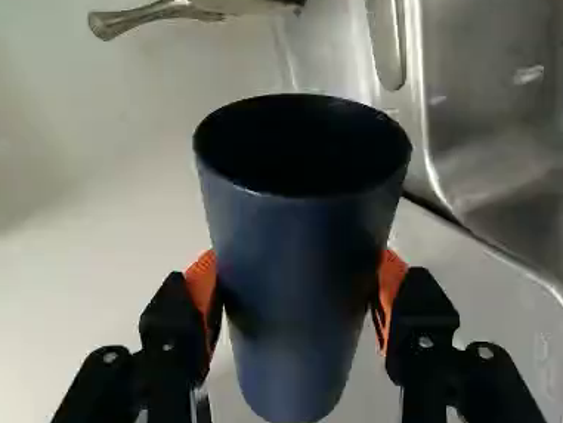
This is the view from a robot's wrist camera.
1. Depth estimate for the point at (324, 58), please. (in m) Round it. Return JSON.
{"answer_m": 0.43}
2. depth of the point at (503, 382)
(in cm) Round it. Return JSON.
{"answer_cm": 11}
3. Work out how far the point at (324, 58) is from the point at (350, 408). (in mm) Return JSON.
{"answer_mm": 438}
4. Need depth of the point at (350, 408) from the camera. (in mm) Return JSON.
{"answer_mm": 448}
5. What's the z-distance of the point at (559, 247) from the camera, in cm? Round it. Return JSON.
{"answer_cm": 29}
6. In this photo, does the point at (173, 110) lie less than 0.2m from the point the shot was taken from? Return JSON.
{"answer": false}
